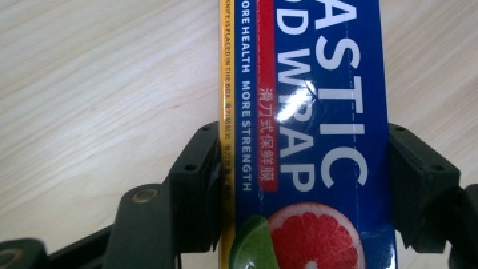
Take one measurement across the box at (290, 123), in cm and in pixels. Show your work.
Physical span ≈ 5.1 cm
Edges: (221, 123), (386, 123)
Apparent span = 386 - 221 = 165 px
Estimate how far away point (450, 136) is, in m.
0.205
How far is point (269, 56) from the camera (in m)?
0.092
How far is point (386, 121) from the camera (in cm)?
9.1
